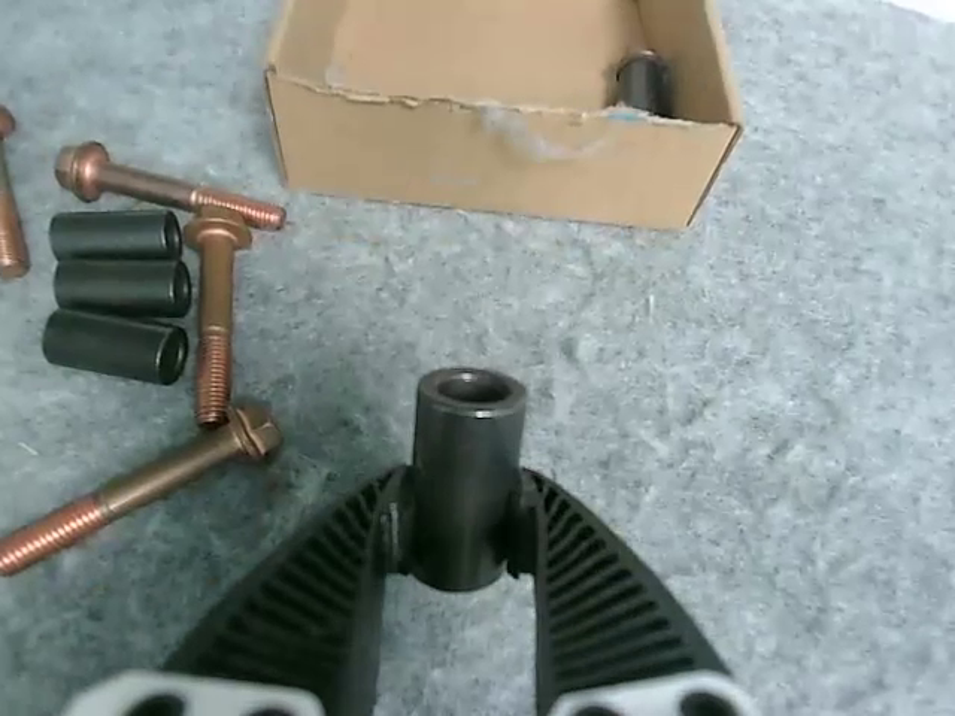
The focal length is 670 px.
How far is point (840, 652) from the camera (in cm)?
18.5
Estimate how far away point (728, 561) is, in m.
0.20
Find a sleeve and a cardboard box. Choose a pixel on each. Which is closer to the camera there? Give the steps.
Sleeve: pixel (467, 427), depth ≈ 11.4 cm
Cardboard box: pixel (493, 148), depth ≈ 22.7 cm
Depths: 11.4 < 22.7
Closer: sleeve
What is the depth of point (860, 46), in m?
0.34
